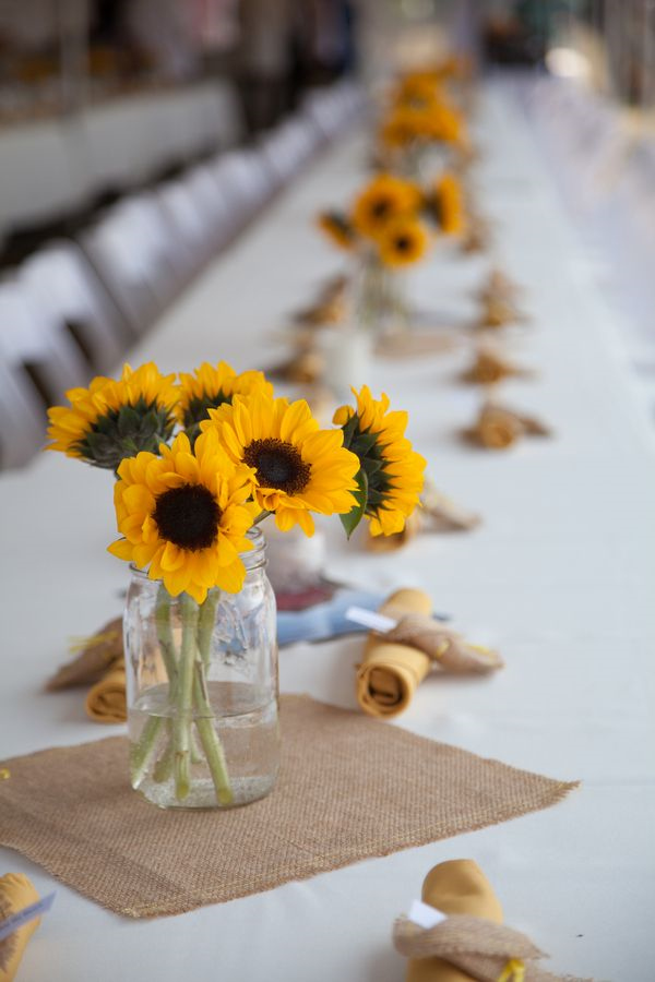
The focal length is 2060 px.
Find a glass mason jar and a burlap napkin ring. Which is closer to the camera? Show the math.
Glass mason jar: at (202, 690), depth ≈ 129.3 cm
Burlap napkin ring: at (440, 644), depth ≈ 151.4 cm
Comparison: 129.3 < 151.4
Answer: glass mason jar
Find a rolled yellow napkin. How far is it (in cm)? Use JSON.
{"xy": [413, 655], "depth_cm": 150.7}
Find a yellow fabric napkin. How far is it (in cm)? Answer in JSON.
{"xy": [392, 661], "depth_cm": 148.3}
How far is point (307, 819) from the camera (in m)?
1.334
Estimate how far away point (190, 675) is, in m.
1.280
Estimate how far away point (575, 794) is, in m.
1.363
